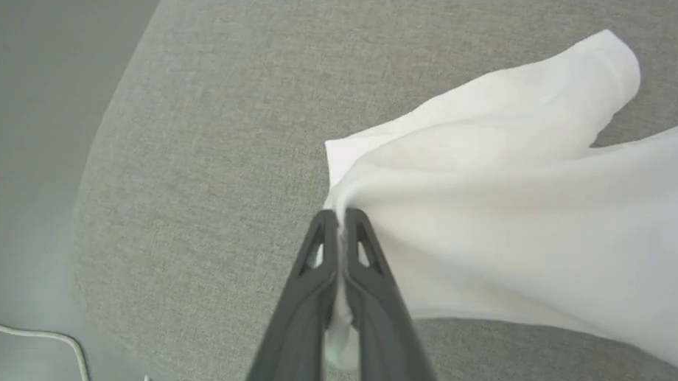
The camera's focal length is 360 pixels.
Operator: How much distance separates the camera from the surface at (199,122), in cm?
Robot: 21.7 cm.
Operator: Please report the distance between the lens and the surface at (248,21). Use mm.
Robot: It's 236 mm away.
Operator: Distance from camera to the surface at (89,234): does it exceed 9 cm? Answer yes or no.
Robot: Yes.
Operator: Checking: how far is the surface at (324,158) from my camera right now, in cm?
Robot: It's about 19.5 cm away.
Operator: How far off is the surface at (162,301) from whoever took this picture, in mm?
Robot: Depth: 190 mm.
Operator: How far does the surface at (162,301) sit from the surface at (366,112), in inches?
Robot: Best guess: 5.7 in.
